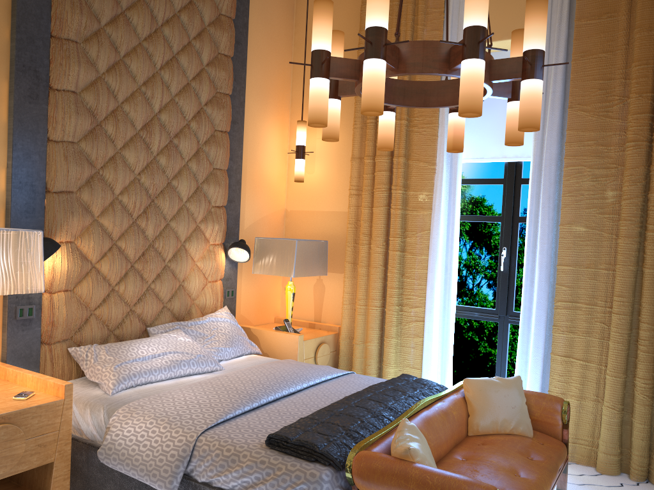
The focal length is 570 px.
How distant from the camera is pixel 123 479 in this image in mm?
2780

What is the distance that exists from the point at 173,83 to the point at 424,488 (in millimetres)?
3115

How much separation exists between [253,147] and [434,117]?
5.06 feet

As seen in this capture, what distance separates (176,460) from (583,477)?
260cm

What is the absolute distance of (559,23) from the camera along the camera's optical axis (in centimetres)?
391

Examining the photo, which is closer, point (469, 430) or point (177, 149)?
point (469, 430)

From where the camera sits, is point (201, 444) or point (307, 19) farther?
point (307, 19)

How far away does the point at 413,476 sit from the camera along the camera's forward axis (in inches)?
83.3

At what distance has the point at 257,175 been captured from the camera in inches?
194

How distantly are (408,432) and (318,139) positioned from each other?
3.27 meters

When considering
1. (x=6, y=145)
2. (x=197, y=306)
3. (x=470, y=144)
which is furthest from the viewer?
(x=470, y=144)

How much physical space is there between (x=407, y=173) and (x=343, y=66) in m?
2.12

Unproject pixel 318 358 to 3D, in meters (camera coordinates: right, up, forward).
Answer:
(-0.07, -0.83, 4.59)

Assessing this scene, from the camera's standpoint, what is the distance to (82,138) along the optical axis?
11.1 ft

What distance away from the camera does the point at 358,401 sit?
296 centimetres

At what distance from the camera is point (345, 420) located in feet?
8.80

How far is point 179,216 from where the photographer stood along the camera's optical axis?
13.3ft

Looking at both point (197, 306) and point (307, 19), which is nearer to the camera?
point (197, 306)

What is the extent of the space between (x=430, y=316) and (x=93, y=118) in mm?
2736

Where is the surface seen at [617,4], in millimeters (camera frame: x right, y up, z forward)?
(1901, 1657, 3708)

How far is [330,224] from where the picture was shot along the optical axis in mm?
5047

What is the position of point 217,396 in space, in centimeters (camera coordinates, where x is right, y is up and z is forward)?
(-58, -74, 299)

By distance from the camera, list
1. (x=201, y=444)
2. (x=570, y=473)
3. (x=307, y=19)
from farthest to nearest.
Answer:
(x=307, y=19) → (x=570, y=473) → (x=201, y=444)
